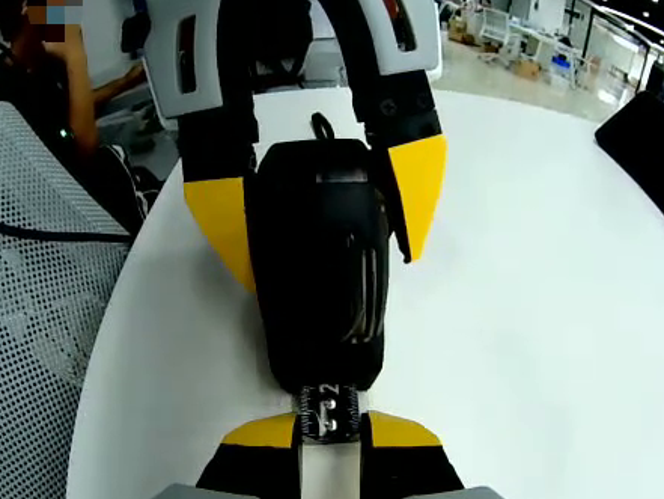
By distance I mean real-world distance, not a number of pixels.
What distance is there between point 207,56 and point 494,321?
7.17 inches

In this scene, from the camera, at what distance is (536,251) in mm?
193

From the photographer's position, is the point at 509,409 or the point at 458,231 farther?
the point at 458,231

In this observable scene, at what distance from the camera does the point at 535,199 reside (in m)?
0.232

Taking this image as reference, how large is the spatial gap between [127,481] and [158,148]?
147.3cm

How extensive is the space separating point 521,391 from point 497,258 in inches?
3.53

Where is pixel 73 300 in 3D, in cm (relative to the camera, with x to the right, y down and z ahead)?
(-17.3, 3.3, 15.9)

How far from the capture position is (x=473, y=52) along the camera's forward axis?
3.198m

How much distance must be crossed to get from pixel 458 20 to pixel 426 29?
459.1cm

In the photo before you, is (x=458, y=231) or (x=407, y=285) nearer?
(x=407, y=285)

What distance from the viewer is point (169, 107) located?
0.287 feet

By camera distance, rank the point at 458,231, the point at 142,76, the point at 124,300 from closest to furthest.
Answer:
the point at 124,300 < the point at 458,231 < the point at 142,76

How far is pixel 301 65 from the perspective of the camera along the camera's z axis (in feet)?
2.896

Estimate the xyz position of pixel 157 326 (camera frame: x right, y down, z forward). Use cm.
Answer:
(-10.2, 4.4, 16.2)

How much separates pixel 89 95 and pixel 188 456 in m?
0.831

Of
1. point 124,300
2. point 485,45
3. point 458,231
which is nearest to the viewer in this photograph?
point 124,300

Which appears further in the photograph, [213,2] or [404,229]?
[404,229]

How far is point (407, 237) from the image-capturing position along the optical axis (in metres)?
0.115

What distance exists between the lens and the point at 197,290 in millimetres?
179

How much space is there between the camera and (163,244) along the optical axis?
0.206m

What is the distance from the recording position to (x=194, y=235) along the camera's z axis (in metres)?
0.212

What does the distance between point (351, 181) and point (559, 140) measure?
384 millimetres

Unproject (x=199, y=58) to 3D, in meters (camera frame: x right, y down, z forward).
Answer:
(-0.042, -0.062, 0.083)
